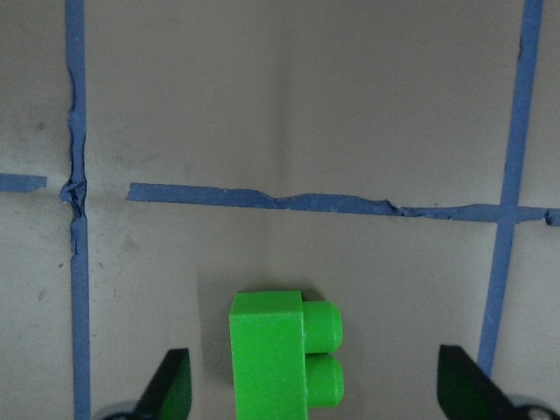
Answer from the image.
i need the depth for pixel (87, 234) 23.0 centimeters
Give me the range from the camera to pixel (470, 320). 23.7 centimeters
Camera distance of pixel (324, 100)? 21.7 centimeters
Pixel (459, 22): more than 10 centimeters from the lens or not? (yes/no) Yes
